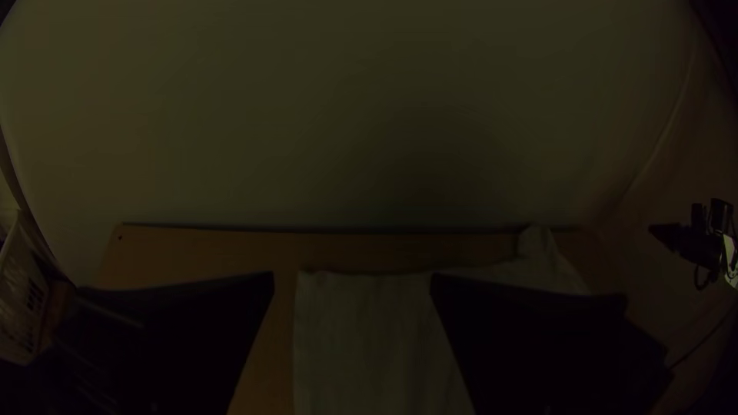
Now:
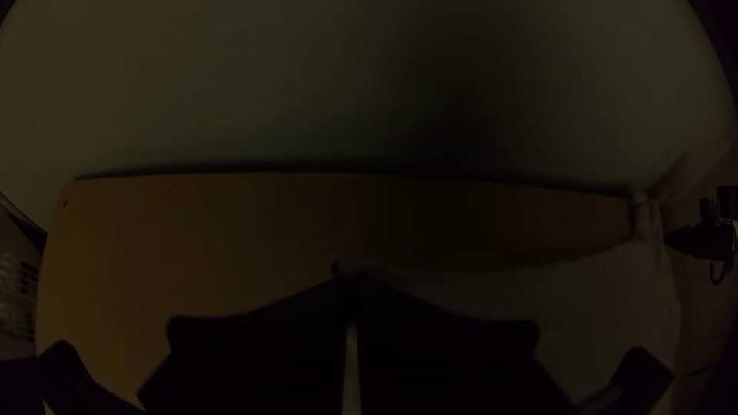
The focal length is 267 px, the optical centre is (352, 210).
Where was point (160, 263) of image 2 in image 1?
[198, 271]
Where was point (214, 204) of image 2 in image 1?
[228, 245]
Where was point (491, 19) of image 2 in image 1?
[352, 156]
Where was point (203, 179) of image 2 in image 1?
[220, 233]
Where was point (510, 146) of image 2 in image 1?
[388, 214]
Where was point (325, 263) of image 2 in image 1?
[282, 272]
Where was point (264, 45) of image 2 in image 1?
[256, 173]
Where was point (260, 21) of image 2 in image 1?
[255, 164]
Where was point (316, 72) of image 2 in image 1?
[278, 185]
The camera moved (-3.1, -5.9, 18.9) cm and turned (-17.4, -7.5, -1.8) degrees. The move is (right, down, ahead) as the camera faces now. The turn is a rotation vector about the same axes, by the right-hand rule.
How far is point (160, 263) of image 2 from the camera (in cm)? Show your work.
Same point in image 1: (198, 271)
Lens distortion: too large to triangulate
Depth by eye ≈ 14.3 cm
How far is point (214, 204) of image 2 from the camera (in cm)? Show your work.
Same point in image 1: (228, 245)
Lens distortion: too large to triangulate
Depth by eye ≈ 16.9 cm
